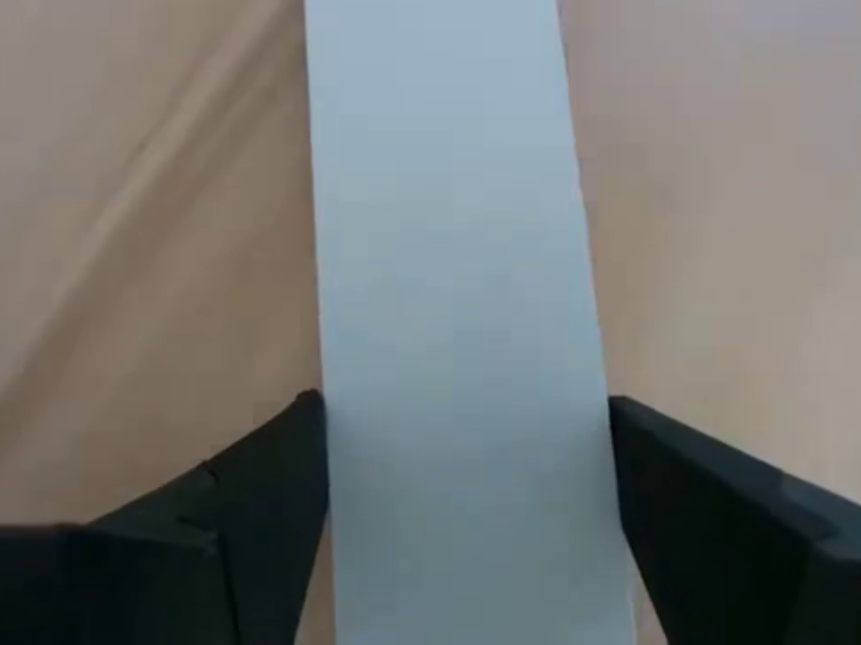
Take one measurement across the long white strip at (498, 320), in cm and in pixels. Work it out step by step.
Physical span ≈ 5.2 cm
Edge pixels: (321, 330), (595, 315)
Span in the image = √((595 − 321)² + (330 − 315)²) = 274 px
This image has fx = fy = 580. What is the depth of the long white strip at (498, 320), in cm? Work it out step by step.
Depth = focal length × physical span / span in the image = 580 × 5.2 / 274 = 11.0 cm
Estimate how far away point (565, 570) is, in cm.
10.1
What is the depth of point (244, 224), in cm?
12.5
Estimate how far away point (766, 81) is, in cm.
15.7
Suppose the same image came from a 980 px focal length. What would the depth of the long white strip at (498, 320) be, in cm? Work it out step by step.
Depth = focal length × physical span / span in the image = 980 × 5.2 / 274 = 18.6 cm
